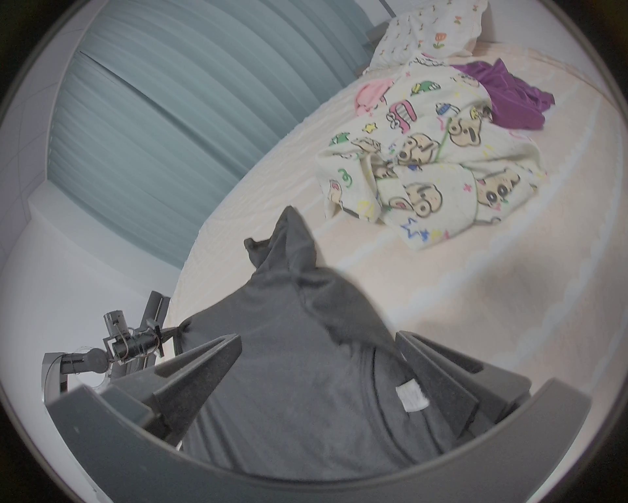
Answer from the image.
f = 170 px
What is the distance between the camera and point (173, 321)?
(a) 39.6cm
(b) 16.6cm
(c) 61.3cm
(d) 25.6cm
(c) 61.3cm
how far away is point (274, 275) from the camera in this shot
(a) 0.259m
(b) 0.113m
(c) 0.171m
(a) 0.259m
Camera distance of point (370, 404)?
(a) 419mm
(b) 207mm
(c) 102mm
(c) 102mm
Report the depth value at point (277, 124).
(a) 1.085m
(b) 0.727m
(a) 1.085m
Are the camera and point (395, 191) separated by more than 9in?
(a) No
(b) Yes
(a) No
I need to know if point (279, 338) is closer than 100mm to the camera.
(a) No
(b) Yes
(a) No
